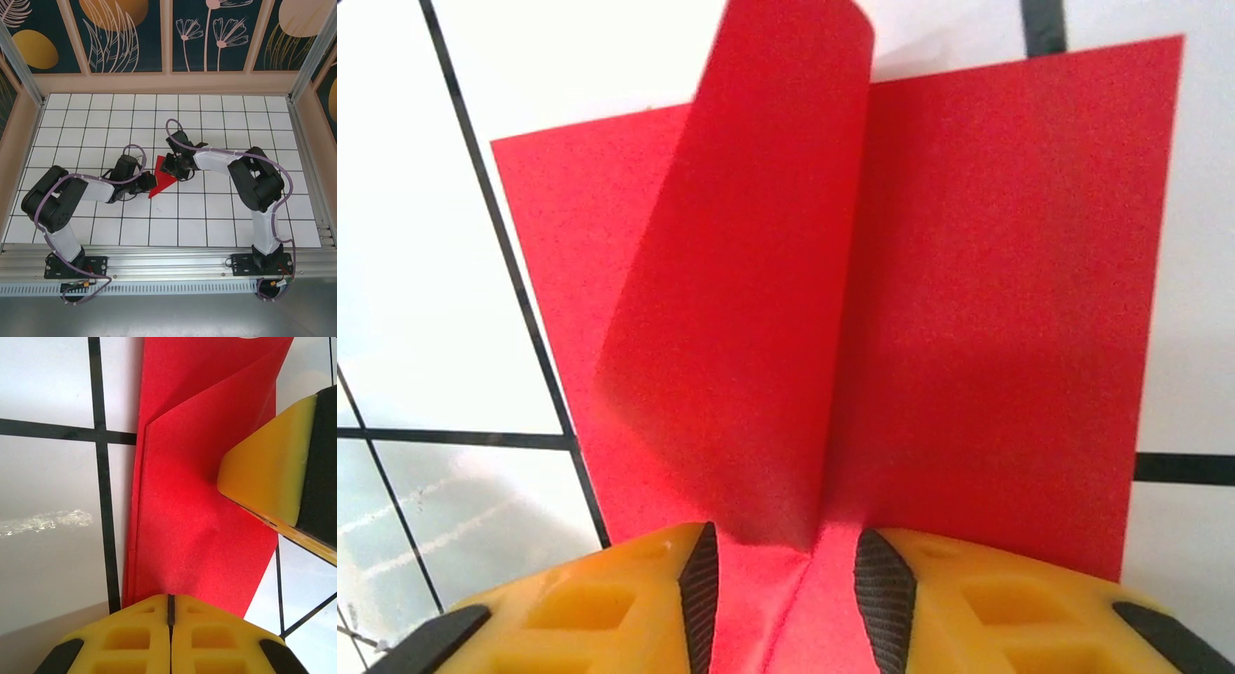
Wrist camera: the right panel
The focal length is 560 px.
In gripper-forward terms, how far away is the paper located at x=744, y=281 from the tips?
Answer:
Around 0.3 inches
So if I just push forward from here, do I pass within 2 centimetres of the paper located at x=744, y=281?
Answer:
No
